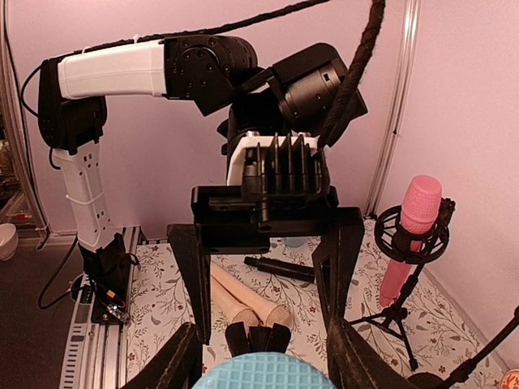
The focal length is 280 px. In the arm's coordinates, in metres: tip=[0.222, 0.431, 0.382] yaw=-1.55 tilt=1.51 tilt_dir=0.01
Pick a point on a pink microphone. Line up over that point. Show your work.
Pink microphone: at (422, 200)
Spot straight below the gripper: below the image
Offset right in the image ≈ 0.173 m
Offset up in the image ≈ 0.163 m
Image right, in the arm's axes = (cos(yaw), sin(yaw)) = (cos(-1.55), sin(-1.55)) = (0.021, -1.000)
Image up, in the arm's axes = (-sin(yaw), cos(yaw)) = (1.000, 0.021)
Move = offset right × image right + offset up × image up = 0.173 × (0.021, -1.000) + 0.163 × (1.000, 0.021) = (0.167, -0.170) m
Goal = tip + move = (0.222, 0.431) + (0.167, -0.170) = (0.389, 0.261) m
Length of the move = √(0.167² + (-0.170)²) = 0.238 m
Lined up already (within 0.02 m)? 0.238 ≥ 0.02, so no
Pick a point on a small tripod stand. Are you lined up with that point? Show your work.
Small tripod stand: at (435, 241)
Spot straight below the gripper: below the image
Offset right in the image ≈ 0.214 m
Offset up in the image ≈ 0.163 m
Image right, in the arm's axes = (cos(yaw), sin(yaw)) = (cos(-1.55), sin(-1.55)) = (0.021, -1.000)
Image up, in the arm's axes = (-sin(yaw), cos(yaw)) = (1.000, 0.021)
Move = offset right × image right + offset up × image up = 0.214 × (0.021, -1.000) + 0.163 × (1.000, 0.021) = (0.167, -0.211) m
Goal = tip + move = (0.222, 0.431) + (0.167, -0.211) = (0.389, 0.220) m
Length of the move = √(0.167² + (-0.211)²) = 0.269 m
Lined up (within 0.02 m)? 0.269 ≥ 0.02, so no
